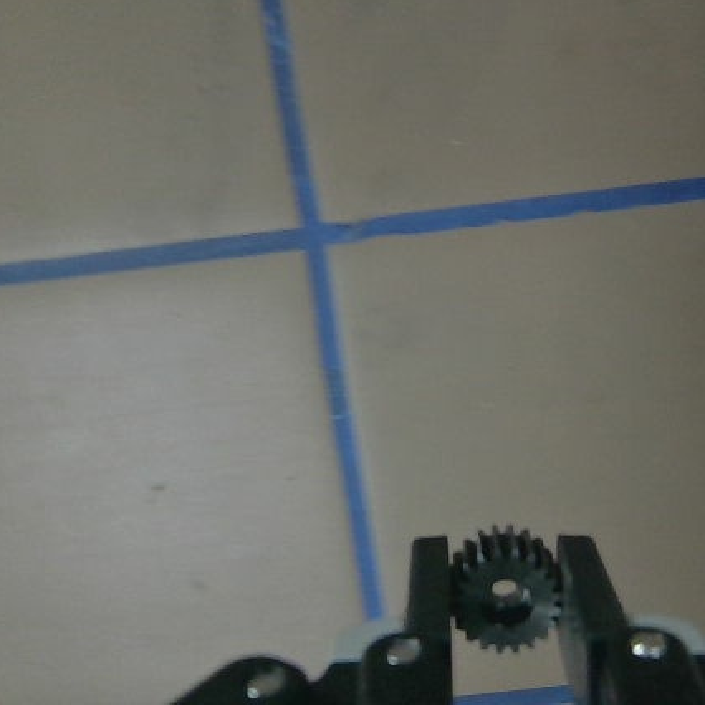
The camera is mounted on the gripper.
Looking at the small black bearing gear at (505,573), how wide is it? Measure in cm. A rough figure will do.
Somewhere near 2 cm.
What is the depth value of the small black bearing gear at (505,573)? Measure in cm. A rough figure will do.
Approximately 14 cm.
